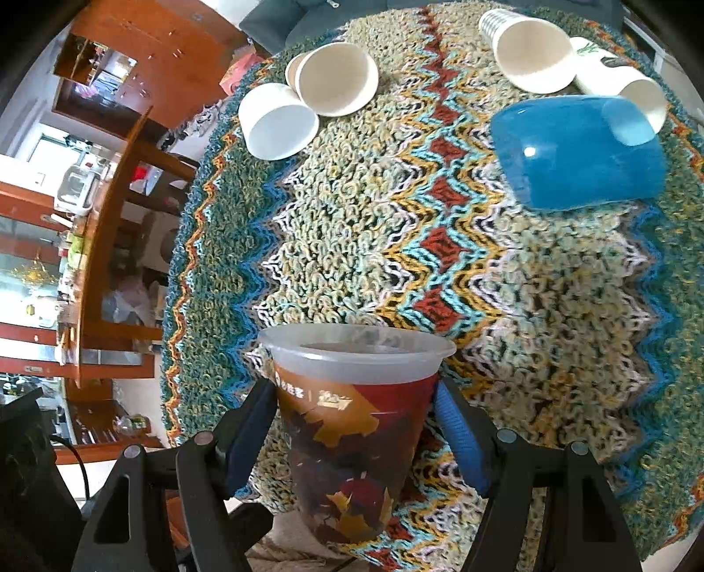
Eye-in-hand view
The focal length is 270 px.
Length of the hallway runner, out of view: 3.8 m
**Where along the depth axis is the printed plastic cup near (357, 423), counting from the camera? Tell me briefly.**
9.0 cm, roughly.

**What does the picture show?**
A gripper holds a plastic cup with a leaf design over a surface covered by a colorful zigzag-patterned woven rug, with several paper cups and a blue object lying on it.

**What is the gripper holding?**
The gripper is holding a plastic cup with a leaf design.

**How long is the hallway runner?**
The hallway runner is 3.8 m long.

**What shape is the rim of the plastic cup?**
The rim of the plastic cup is round.

